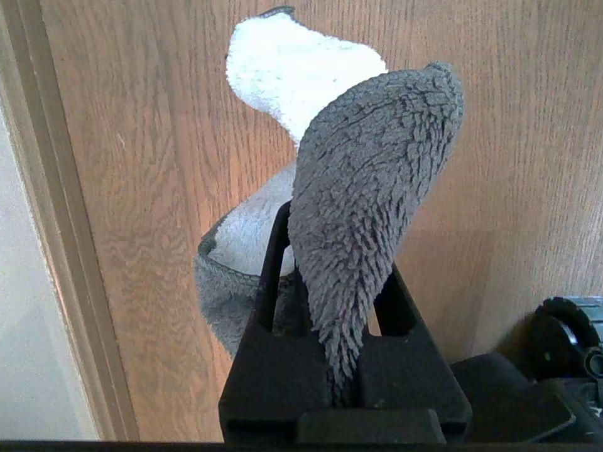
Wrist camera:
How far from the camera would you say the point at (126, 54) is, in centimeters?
41.0cm
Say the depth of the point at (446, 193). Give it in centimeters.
48.0cm
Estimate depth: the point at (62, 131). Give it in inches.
16.8in
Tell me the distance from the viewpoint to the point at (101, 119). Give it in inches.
17.1in
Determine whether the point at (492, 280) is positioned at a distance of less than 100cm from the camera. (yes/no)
yes
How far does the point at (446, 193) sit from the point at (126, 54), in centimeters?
37.8cm
